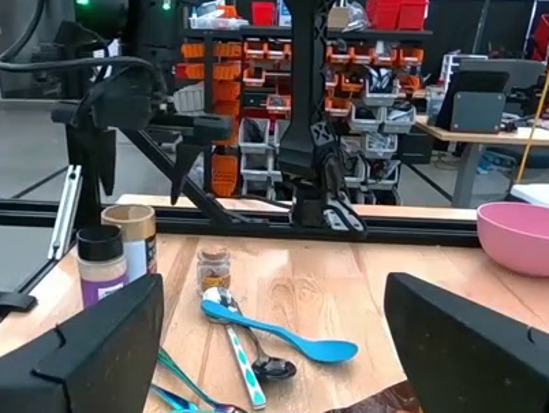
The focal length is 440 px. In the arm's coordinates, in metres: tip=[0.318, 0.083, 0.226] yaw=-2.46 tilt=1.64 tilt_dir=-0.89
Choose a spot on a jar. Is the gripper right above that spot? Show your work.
Jar: at (215, 257)
Going straight down, the gripper lands: below the picture
Gap right in the picture ≈ -0.033 m
Gap up in the picture ≈ 0.388 m
Picture right, in the arm's axes = (cos(yaw), sin(yaw)) = (cos(-2.46), sin(-2.46)) = (-0.777, -0.630)
Picture up, in the arm's axes = (-sin(yaw), cos(yaw)) = (0.630, -0.777)
Move = gap right × picture right + gap up × picture up = -0.033 × (-0.777, -0.630) + 0.388 × (0.630, -0.777) = (0.270, -0.281) m
Goal = tip + move = (0.318, 0.083) + (0.270, -0.281) = (0.588, -0.198) m
Distance to move = √(0.270² + (-0.281)²) = 0.390 m
Lined up (within 0.02 m)? 0.390 ≥ 0.02, so no
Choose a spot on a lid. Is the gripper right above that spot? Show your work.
Lid: at (99, 238)
Going straight down, the gripper lands: below the picture
Gap right in the picture ≈ -0.139 m
Gap up in the picture ≈ 0.301 m
Picture right, in the arm's axes = (cos(yaw), sin(yaw)) = (cos(-2.46), sin(-2.46)) = (-0.777, -0.630)
Picture up, in the arm's axes = (-sin(yaw), cos(yaw)) = (0.630, -0.777)
Move = gap right × picture right + gap up × picture up = -0.139 × (-0.777, -0.630) + 0.301 × (0.630, -0.777) = (0.298, -0.146) m
Goal = tip + move = (0.318, 0.083) + (0.298, -0.146) = (0.616, -0.063) m
Distance to move = √(0.298² + (-0.146)²) = 0.332 m
Lined up (within 0.02 m)? 0.332 ≥ 0.02, so no
